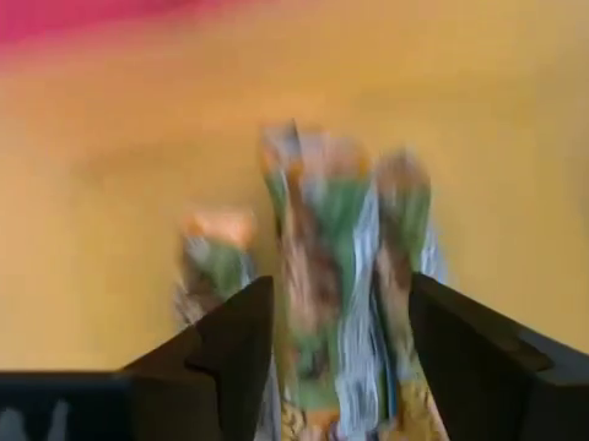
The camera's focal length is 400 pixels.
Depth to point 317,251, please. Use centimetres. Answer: roughly 13.3 centimetres
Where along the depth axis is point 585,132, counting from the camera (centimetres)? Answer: roughly 18.3 centimetres
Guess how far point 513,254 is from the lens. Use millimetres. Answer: roughly 175 millimetres
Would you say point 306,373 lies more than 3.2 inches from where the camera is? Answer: yes
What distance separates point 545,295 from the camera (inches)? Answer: roughly 6.8 inches
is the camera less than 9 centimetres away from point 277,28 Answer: no
